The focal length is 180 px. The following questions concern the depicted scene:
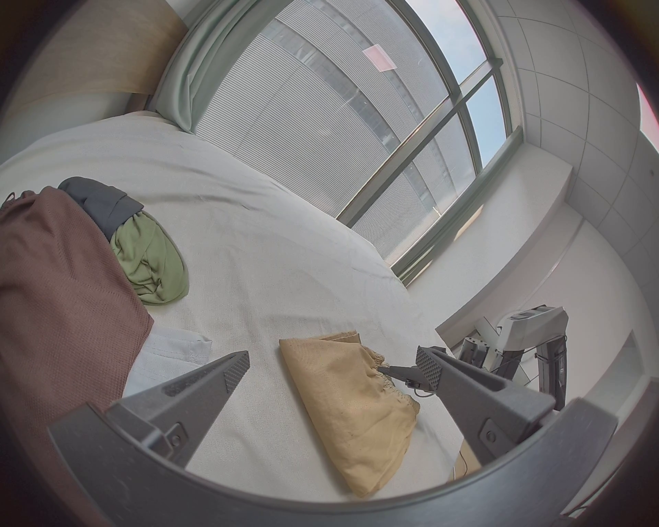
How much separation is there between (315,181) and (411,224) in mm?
1198

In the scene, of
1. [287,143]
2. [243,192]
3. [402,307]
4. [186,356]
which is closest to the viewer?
[186,356]

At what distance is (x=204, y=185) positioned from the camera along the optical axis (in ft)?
1.35

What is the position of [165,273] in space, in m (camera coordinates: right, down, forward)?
(-0.207, 0.013, 0.175)

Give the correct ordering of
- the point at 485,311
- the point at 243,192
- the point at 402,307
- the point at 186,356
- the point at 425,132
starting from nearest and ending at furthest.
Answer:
the point at 186,356 < the point at 243,192 < the point at 402,307 < the point at 425,132 < the point at 485,311

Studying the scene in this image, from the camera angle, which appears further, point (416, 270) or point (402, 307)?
point (416, 270)

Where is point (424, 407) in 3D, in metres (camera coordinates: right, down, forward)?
(0.249, 0.376, 0.349)

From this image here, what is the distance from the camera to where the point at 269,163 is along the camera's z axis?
3.402 ft

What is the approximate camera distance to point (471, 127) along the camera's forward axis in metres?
1.26

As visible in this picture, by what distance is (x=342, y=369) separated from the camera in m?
0.26

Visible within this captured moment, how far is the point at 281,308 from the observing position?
0.32 meters

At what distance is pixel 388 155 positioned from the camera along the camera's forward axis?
1.31m

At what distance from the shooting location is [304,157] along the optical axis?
3.640 feet

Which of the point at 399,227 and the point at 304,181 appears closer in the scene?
the point at 304,181

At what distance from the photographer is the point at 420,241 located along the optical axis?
1908mm

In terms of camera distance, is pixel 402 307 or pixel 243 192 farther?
pixel 402 307

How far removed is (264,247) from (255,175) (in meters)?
0.62

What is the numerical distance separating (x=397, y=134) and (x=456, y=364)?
1665 millimetres

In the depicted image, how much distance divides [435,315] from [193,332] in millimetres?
2162

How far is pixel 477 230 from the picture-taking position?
5.455 ft

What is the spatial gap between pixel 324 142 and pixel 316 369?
1.31 m

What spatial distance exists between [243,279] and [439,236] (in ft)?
6.94

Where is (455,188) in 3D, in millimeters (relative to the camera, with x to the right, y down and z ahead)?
(1483, -890, 1724)
